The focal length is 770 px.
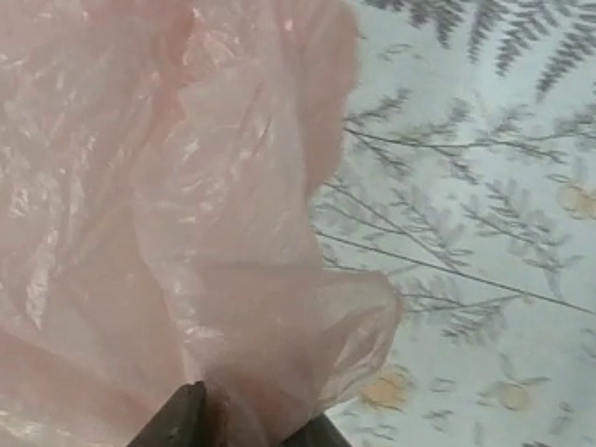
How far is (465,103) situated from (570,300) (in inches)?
3.39

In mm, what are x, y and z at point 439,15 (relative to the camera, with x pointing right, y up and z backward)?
(56, 82, -322)

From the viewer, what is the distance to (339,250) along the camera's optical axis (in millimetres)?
310

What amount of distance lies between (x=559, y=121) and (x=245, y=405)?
0.713ft

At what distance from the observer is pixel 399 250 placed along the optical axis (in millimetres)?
305

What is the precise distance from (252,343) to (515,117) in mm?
211

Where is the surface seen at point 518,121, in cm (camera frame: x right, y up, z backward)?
(8.3, 3.8, -30.4)

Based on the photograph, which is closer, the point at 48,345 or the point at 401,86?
the point at 48,345

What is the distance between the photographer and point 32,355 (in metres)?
0.145

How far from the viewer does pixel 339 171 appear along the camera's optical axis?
0.318 metres

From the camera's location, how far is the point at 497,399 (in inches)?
11.14

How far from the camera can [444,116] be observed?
313 mm

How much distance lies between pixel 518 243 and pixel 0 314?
20.4 cm

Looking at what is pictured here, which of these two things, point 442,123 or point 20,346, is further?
point 442,123

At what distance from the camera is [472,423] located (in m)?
0.283

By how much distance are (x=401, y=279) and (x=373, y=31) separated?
104mm

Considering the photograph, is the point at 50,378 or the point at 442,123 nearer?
the point at 50,378

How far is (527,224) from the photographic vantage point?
0.295 m

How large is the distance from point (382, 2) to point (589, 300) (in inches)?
5.73

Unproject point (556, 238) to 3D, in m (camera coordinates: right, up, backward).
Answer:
(0.095, -0.006, -0.291)

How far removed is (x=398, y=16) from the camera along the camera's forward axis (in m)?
0.326
